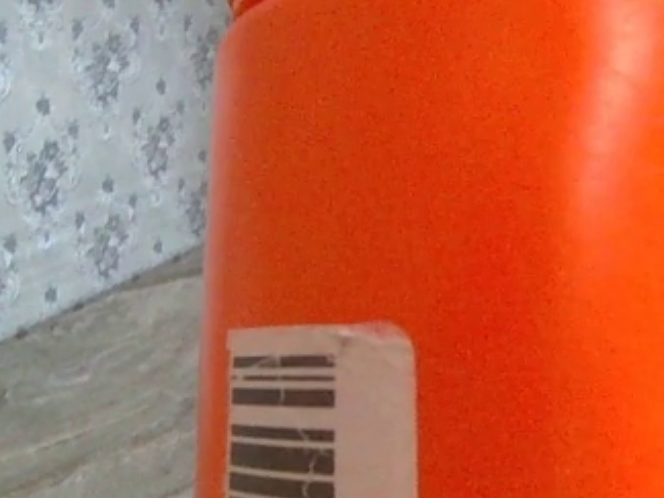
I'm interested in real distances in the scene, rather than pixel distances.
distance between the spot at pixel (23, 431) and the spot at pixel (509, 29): 454 mm.
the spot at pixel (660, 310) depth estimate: 54 mm.
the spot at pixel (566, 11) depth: 55 mm.
